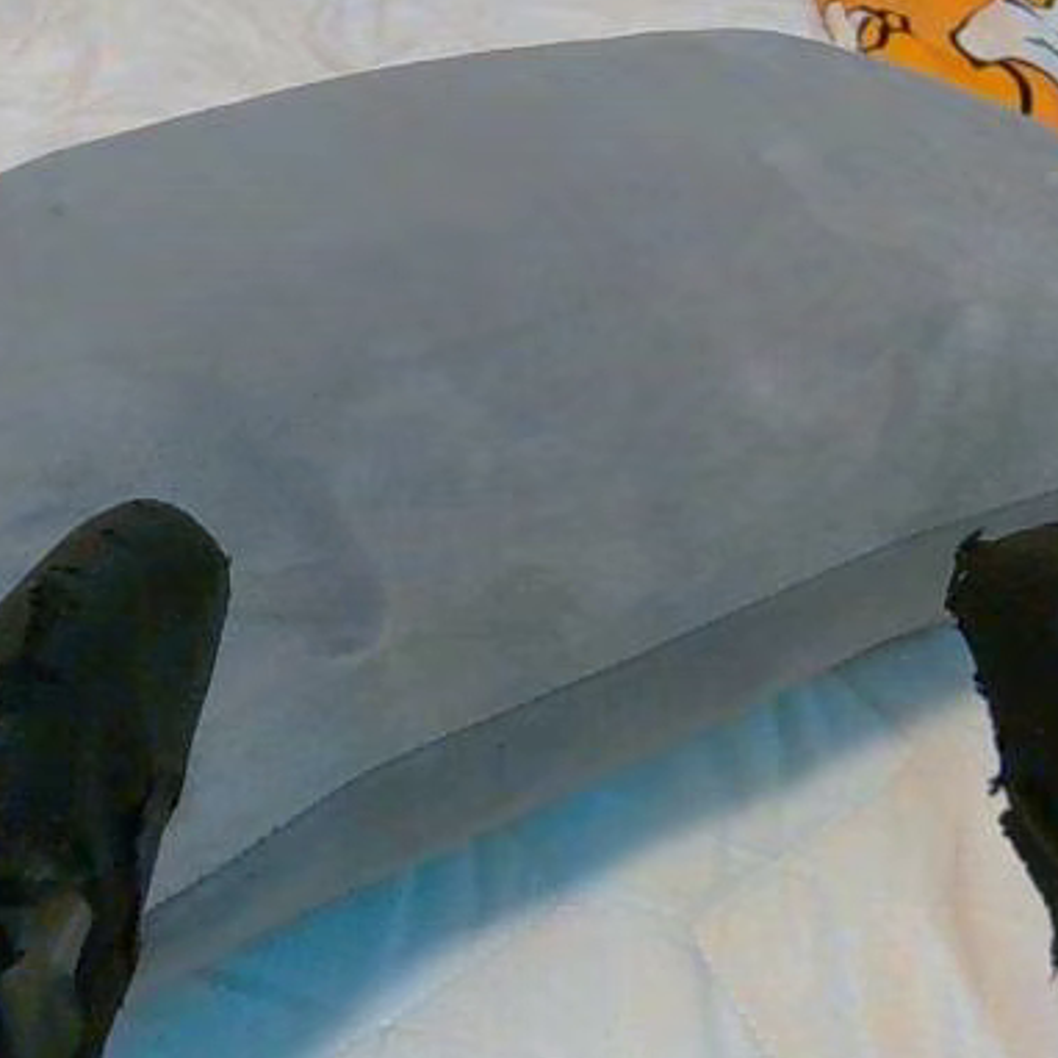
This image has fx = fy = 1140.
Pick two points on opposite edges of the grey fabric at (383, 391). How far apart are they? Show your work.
Physical span ≈ 18.4 cm
Edges: (256, 103), (559, 790)
Span in pixels = sqrt((559 - 256)^2 + (790 - 103)^2) = 751 px
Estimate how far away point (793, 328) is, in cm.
23.5
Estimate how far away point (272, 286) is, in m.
0.22
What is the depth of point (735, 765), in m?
0.31
